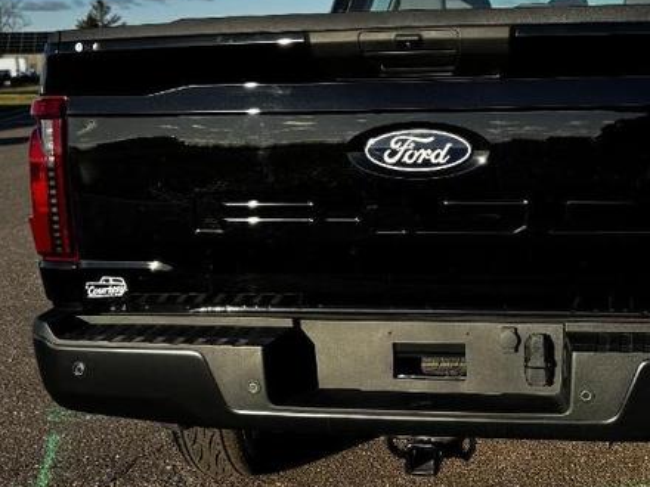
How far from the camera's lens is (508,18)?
266 centimetres

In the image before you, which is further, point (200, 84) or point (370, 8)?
point (370, 8)

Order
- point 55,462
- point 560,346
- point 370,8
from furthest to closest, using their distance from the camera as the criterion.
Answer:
1. point 370,8
2. point 55,462
3. point 560,346

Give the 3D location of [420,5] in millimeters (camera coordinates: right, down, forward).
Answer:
(417, -1049, 4697)

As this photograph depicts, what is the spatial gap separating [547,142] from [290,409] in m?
0.98

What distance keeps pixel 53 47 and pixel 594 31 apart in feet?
4.88

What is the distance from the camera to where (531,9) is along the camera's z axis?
2695 millimetres

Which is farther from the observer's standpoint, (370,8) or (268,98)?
(370,8)

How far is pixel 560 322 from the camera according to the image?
8.90 feet

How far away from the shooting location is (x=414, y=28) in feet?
8.93

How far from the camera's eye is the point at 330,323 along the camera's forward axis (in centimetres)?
292

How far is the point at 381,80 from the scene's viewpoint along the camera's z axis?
2.79 meters

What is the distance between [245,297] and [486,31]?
995mm

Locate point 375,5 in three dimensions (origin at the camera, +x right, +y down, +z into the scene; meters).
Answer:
(0.24, -1.13, 5.07)

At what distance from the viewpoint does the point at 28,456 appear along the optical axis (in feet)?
13.9

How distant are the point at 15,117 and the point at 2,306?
88.4 ft

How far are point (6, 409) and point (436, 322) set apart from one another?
2.65 m

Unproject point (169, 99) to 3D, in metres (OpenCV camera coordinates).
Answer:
(-0.41, -0.39, 2.96)

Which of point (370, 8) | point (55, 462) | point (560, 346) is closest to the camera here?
point (560, 346)

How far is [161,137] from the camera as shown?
9.75ft

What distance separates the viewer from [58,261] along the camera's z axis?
316 centimetres

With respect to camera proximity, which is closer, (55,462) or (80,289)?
(80,289)

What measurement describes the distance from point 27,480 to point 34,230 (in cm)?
121
